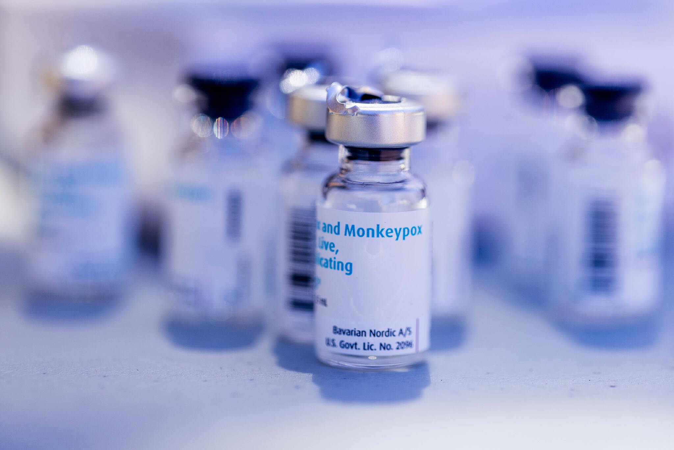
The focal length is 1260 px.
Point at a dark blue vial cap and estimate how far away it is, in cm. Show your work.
Location: (223, 90)
Edge pixels: (187, 76), (251, 101)
Size in pixels = √((251 − 187)² + (101 − 76)²) = 69 px
Physical size ≈ 1.1 cm
Depth = focal length × physical size ÷ size in pixels = 1260 × 1.1 ÷ 69 = 20.1 cm
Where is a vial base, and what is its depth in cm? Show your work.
Location: (370, 362)
Edge pixels: (316, 357), (423, 361)
Size in pixels = √((423 − 316)² + (361 − 357)²) = 107 px
Physical size ≈ 1.5 cm
Depth = focal length × physical size ÷ size in pixels = 1260 × 1.5 ÷ 107 = 17.7 cm
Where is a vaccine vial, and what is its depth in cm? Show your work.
Location: (373, 237)
Edge pixels: (371, 89), (373, 368)
Size in pixels = √((373 − 371)² + (368 − 89)²) = 279 px
Physical size ≈ 3.8 cm
Depth = focal length × physical size ÷ size in pixels = 1260 × 3.8 ÷ 279 = 17.2 cm
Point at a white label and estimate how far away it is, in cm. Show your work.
Location: (216, 238)
Edge pixels: (214, 164), (219, 314)
Size in pixels = √((219 − 214)² + (314 − 164)²) = 150 px
Physical size ≈ 2.4 cm
Depth = focal length × physical size ÷ size in pixels = 1260 × 2.4 ÷ 150 = 20.2 cm
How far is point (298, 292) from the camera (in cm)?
18.9
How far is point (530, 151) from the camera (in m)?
0.24
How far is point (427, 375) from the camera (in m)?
0.18
